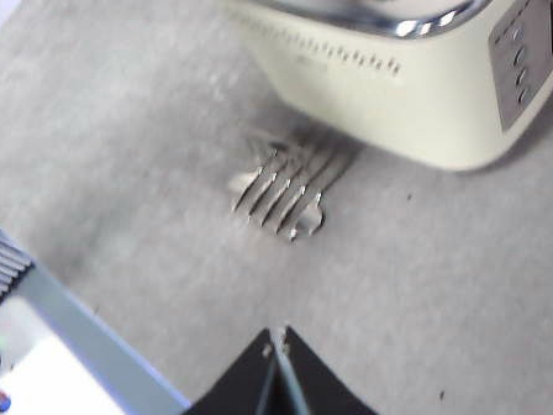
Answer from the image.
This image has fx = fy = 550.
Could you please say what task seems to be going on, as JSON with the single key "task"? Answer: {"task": "possibly picking up the cutlery from the grey surface"}
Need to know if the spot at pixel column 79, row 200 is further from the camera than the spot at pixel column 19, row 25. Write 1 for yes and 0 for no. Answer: 0
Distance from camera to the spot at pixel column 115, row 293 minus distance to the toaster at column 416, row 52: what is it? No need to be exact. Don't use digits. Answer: Twenty-three centimetres.
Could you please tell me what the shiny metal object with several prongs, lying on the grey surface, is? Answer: A fork
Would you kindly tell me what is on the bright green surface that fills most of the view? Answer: The surface is actually grey rather than bright green, and a cream-coloured appliance and some metal cutlery are on it.
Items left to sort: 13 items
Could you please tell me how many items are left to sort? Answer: 13 items
